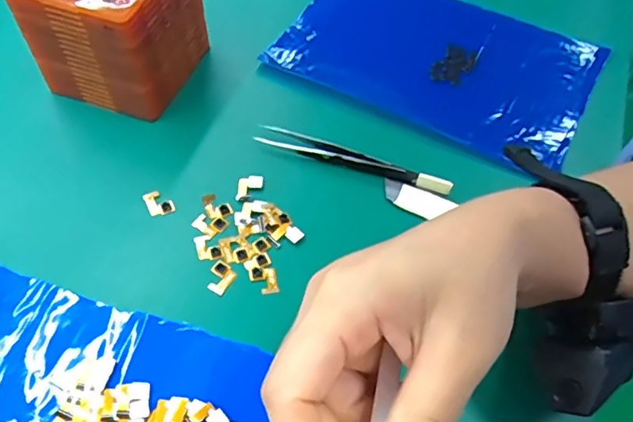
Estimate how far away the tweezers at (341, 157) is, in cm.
33.0
